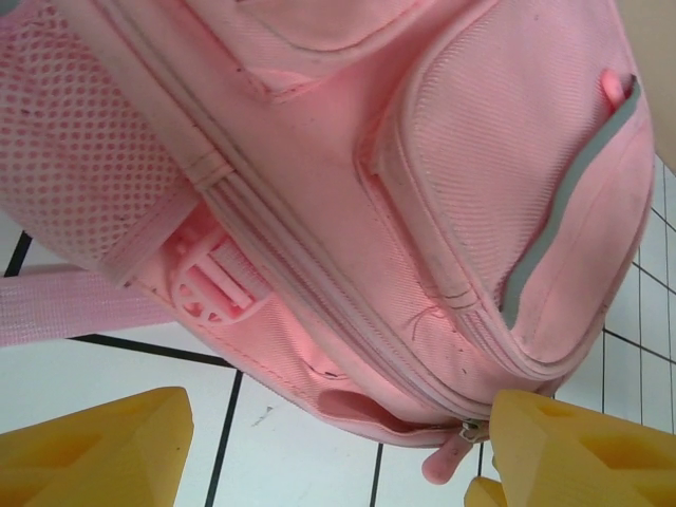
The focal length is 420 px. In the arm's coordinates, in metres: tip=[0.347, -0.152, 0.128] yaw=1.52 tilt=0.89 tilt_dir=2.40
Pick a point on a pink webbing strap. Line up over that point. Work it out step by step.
Pink webbing strap: pixel (61, 303)
Going straight down, the gripper lands at: (178, 370)
Offset right in the picture ≈ -0.047 m
Offset up in the picture ≈ 0.028 m
Picture right, in the arm's axes = (cos(yaw), sin(yaw)) = (cos(1.52), sin(1.52)) = (0.051, 0.999)
Picture up, in the arm's axes = (-sin(yaw), cos(yaw)) = (-0.999, 0.051)
Move = offset right · picture right + offset up · picture up = -0.047 · (0.051, 0.999) + 0.028 · (-0.999, 0.051) = (-0.030, -0.046) m
New position = tip + move = (0.347, -0.152) + (-0.030, -0.046) = (0.317, -0.198) m
Length of the move = √((-0.030)² + (-0.046)²) = 0.055 m
Lined up already (within 0.02 m)? 0.055 ≥ 0.02, so no
